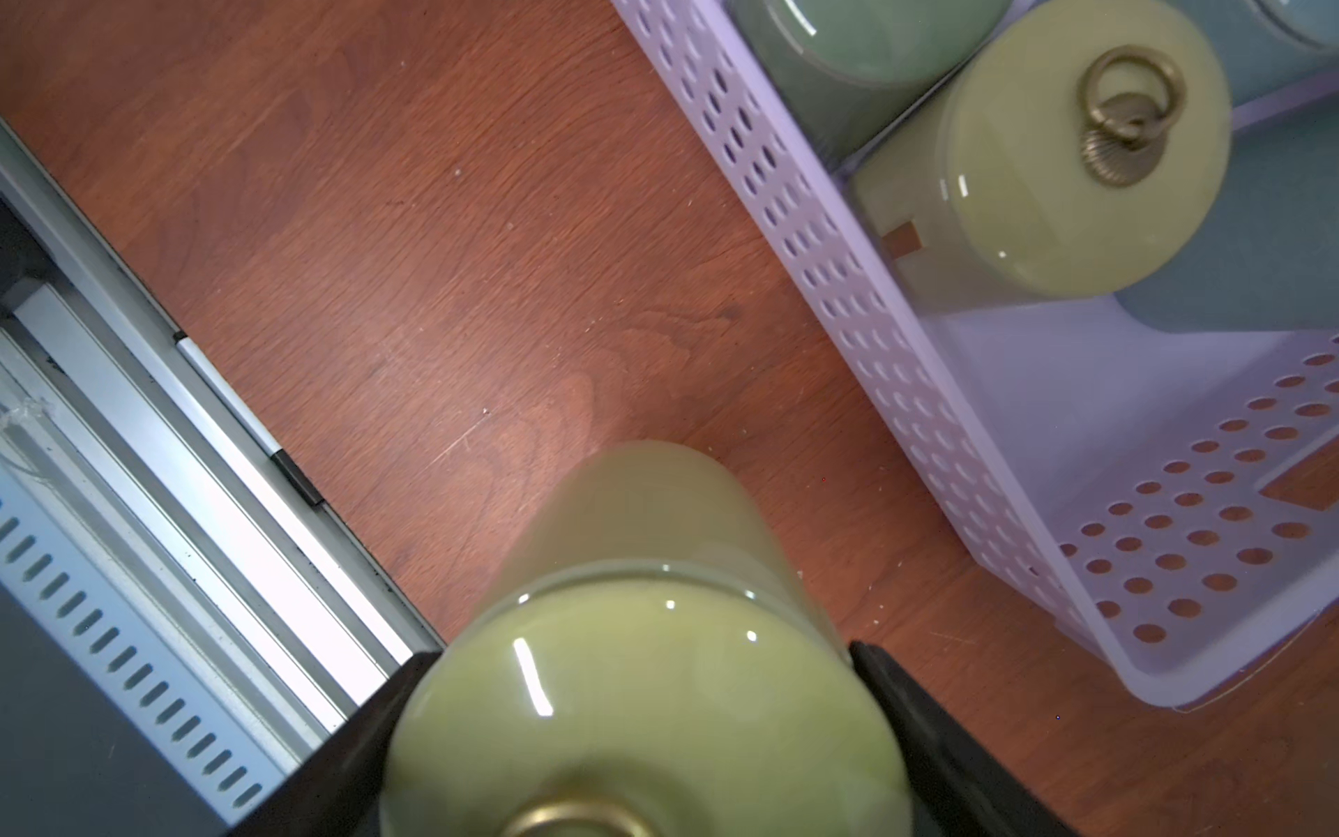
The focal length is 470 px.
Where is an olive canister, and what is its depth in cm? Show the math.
Pixel: (1039, 190)
Edges: (968, 65), (1147, 275)
Size in the image = sqrt((1147 - 968)^2 + (275 - 65)^2) = 276 px
Physical size: about 7.6 cm
Distance = focal length * physical size / size in the image = 470 * 7.6 / 276 = 12.9 cm
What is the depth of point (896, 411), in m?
0.202
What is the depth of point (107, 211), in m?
0.206
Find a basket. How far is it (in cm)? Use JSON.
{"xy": [1095, 440], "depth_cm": 22.9}
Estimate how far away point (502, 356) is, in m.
0.219
